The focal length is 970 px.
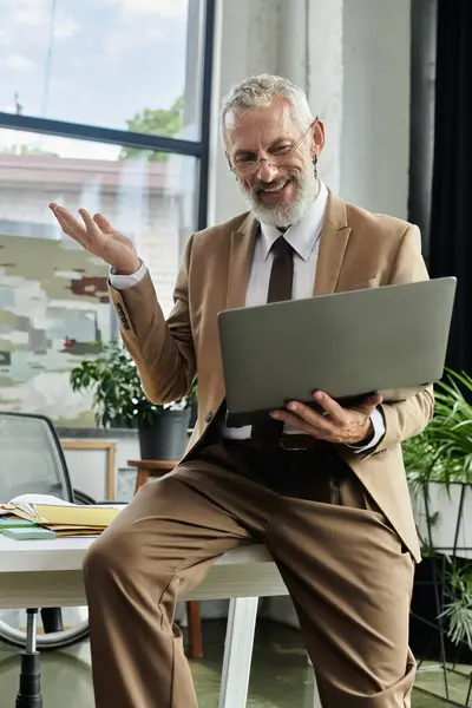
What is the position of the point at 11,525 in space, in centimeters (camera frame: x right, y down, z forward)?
(-39, 30, 168)

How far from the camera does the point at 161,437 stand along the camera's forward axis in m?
3.64

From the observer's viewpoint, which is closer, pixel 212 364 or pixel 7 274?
pixel 212 364

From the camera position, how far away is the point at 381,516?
1649mm

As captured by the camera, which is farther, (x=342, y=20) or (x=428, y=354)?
(x=342, y=20)

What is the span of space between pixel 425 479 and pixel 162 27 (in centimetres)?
261

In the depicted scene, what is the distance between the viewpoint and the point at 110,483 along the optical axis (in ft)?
13.2

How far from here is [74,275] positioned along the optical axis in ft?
13.7

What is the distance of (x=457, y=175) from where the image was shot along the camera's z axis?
12.9ft

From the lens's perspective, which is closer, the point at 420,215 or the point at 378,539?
the point at 378,539

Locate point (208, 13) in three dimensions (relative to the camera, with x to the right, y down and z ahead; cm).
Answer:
(-13, -160, 457)

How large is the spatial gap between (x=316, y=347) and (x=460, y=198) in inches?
102

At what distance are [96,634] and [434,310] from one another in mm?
718

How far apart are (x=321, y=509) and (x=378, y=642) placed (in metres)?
0.23

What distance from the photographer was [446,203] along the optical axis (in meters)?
3.96

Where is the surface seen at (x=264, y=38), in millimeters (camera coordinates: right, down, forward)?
(132, -1443, 4430)

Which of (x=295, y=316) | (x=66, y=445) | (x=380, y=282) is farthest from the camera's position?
(x=66, y=445)

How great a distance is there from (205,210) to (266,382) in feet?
10.1

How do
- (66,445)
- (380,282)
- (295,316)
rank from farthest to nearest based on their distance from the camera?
(66,445) → (380,282) → (295,316)

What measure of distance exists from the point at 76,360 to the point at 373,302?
2.84 m

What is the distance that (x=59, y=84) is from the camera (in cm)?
429

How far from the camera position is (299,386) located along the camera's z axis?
4.97ft

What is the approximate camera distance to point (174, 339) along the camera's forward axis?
78.1 inches
